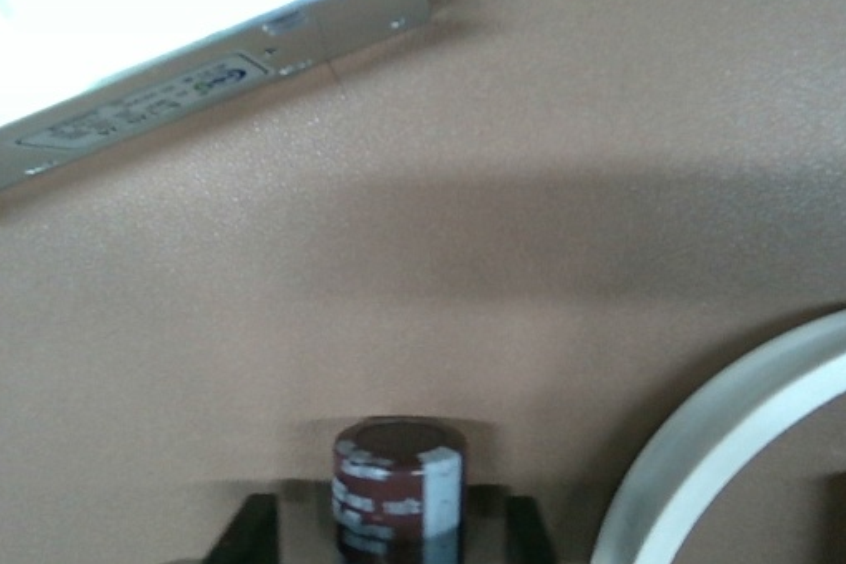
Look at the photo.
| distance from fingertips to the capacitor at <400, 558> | 39 millimeters |
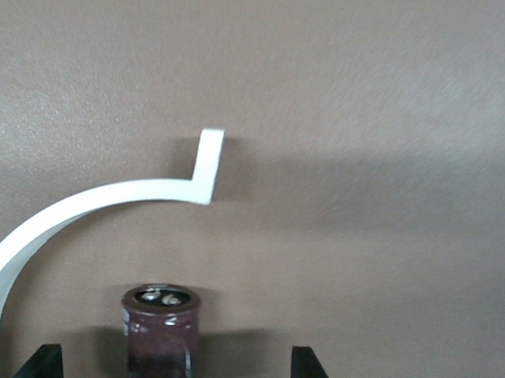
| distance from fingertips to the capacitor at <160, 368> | 30 millimeters |
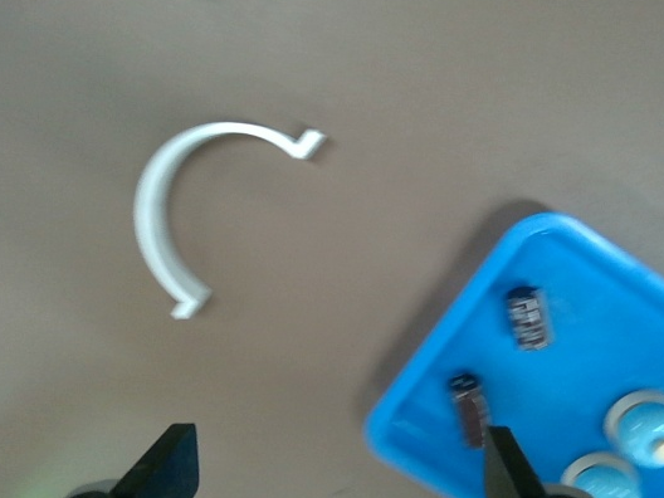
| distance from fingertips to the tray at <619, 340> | 336 millimeters |
